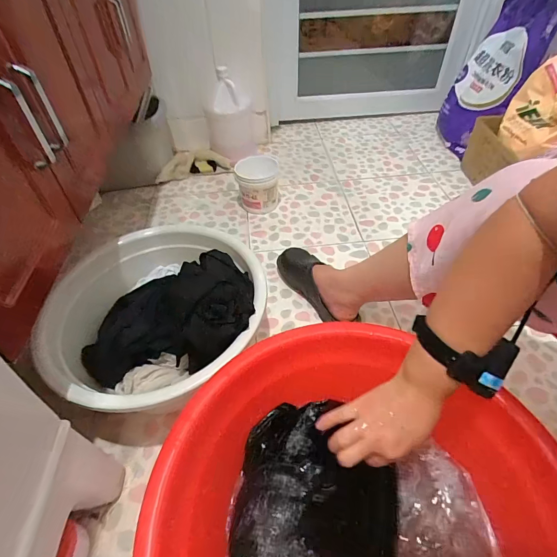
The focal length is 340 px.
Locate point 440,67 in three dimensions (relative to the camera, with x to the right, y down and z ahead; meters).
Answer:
(0.608, -0.792, 1.284)

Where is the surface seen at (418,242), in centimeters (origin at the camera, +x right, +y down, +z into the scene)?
(22.0, -5.6, 54.2)

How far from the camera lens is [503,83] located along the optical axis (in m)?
1.014

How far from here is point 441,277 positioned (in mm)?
513

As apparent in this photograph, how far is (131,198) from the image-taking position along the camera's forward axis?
1.105 m

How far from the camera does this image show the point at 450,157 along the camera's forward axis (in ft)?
3.744

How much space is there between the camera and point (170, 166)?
1.124 m

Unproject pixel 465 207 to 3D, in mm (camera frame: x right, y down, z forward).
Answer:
(256, -97, 472)

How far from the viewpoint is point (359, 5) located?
1109mm

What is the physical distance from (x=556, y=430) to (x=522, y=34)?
1.037 metres

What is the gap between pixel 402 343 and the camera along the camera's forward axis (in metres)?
0.518

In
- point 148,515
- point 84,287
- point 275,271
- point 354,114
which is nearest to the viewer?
point 148,515

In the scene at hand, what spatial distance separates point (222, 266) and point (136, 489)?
38.7 centimetres

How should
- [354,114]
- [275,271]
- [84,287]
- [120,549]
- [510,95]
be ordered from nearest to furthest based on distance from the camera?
[120,549], [84,287], [275,271], [510,95], [354,114]

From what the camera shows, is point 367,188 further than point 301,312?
Yes

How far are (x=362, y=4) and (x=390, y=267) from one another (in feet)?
3.228

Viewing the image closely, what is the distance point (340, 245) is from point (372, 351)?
427mm

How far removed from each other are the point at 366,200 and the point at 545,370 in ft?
1.961

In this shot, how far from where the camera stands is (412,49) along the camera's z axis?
1177mm

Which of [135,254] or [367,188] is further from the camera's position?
[367,188]

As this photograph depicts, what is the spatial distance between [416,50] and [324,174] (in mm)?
560

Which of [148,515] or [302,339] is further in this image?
[302,339]

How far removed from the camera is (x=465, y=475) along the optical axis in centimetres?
49.8
